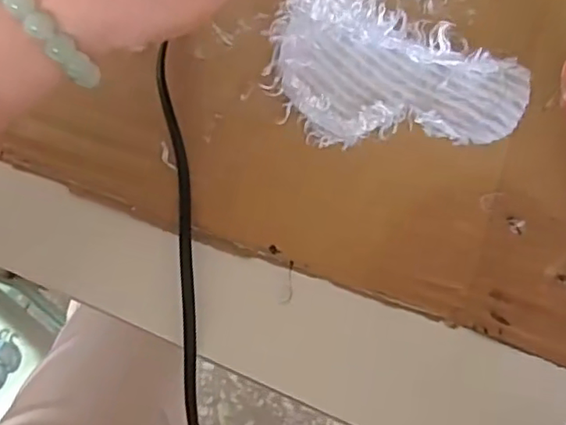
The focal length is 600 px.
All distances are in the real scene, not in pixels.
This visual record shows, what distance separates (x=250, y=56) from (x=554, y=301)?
0.645 feet

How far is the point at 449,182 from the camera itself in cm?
28.8

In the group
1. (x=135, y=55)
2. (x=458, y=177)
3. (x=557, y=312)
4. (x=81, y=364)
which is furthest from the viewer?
(x=81, y=364)

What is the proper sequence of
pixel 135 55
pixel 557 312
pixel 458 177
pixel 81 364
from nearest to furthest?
1. pixel 557 312
2. pixel 458 177
3. pixel 135 55
4. pixel 81 364

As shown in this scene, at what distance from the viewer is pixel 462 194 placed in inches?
11.25

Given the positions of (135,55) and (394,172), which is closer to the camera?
(394,172)

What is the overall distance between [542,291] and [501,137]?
0.08m

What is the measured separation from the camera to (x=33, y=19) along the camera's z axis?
0.706ft

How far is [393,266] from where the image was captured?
0.28m

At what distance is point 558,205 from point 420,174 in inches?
2.67

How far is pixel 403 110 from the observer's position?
302 mm

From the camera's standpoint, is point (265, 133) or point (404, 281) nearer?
point (404, 281)

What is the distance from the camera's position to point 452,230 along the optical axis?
0.28m

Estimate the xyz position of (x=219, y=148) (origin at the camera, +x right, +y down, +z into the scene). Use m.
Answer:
(-0.030, -0.032, 0.301)

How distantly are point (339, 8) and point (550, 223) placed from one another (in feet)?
0.51

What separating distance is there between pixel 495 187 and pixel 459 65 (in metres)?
0.07

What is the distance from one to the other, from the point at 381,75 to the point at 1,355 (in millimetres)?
679

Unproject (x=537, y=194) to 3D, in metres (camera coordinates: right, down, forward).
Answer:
(0.125, -0.009, 0.283)

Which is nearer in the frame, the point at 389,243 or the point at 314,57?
the point at 389,243

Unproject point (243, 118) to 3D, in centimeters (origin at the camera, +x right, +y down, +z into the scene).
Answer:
(-1.9, -4.9, 30.7)

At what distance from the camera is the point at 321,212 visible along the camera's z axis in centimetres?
28.9

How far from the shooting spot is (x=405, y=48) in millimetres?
308

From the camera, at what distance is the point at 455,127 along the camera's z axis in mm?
295
